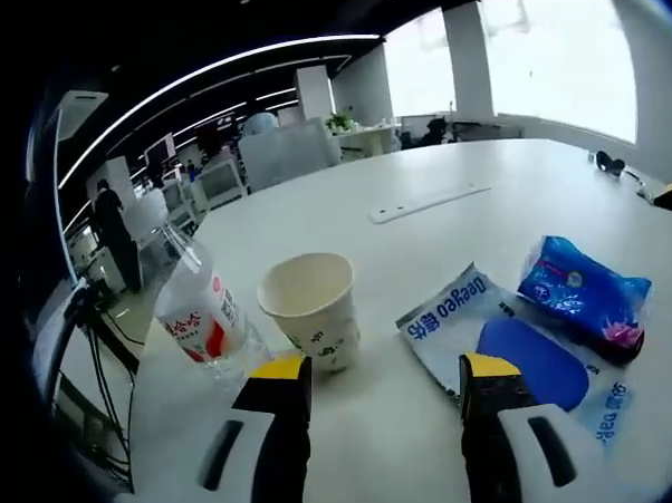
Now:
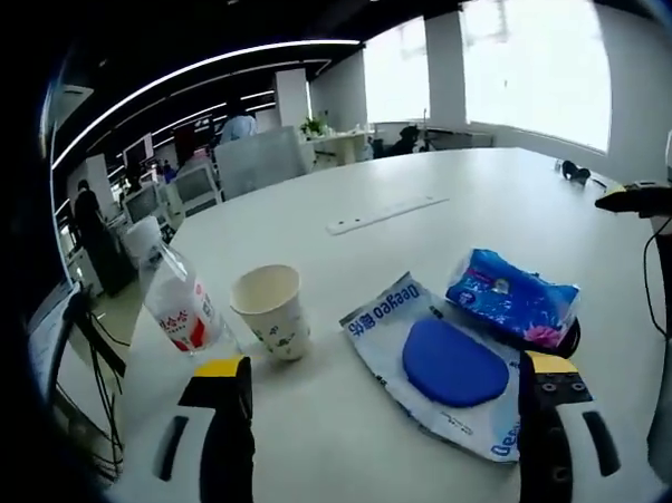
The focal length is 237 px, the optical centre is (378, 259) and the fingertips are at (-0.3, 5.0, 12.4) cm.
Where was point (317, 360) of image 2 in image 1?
[369, 370]
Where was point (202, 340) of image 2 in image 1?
[221, 349]
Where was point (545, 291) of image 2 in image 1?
[618, 285]
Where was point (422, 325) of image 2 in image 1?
[494, 324]
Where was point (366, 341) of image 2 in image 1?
[430, 346]
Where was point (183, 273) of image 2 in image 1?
[196, 263]
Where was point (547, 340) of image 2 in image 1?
[625, 339]
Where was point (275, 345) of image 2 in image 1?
[317, 354]
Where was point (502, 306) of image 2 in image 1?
[578, 301]
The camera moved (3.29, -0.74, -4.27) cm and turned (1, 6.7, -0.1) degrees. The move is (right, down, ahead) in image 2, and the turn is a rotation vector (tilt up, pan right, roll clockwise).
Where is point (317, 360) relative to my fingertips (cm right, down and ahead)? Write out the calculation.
Same point in image 1: (369, 370)
Lens distortion: too large to triangulate
Estimated depth ≈ 21.8 cm
Right of the camera ≈ -6.1 cm
Down from the camera ≈ 10.3 cm
From the fingertips = (right, down, depth) − fingertips = (-6.1, 10.3, 21.8) − (-0.3, 5.0, 12.4) = (-5.8, 5.3, 9.4) cm
Between the fingers? no
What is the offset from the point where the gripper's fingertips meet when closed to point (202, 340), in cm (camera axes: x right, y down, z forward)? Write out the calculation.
Same point in image 1: (221, 349)
Lens distortion: too large to triangulate
Estimated depth ≈ 15.4 cm
Right of the camera ≈ -15.2 cm
Down from the camera ≈ 7.1 cm
From the fingertips = (right, down, depth) − fingertips = (-15.2, 7.1, 15.4) − (-0.3, 5.0, 12.4) = (-14.9, 2.1, 3.0) cm
Between the fingers? no
